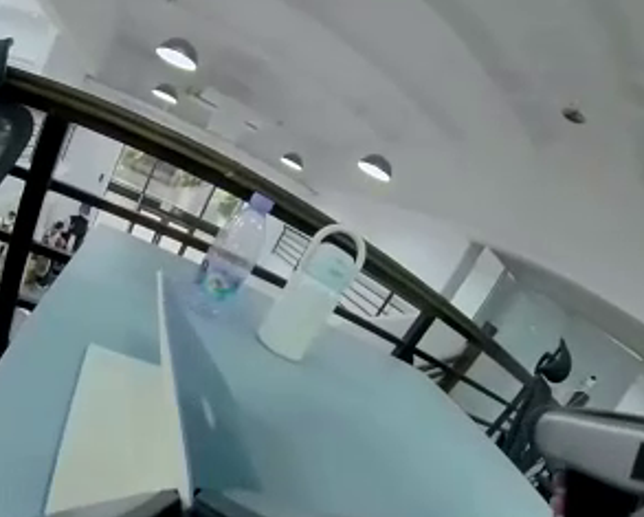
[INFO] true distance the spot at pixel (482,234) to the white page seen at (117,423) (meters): 5.394
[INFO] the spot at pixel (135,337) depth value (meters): 0.295
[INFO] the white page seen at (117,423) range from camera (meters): 0.170
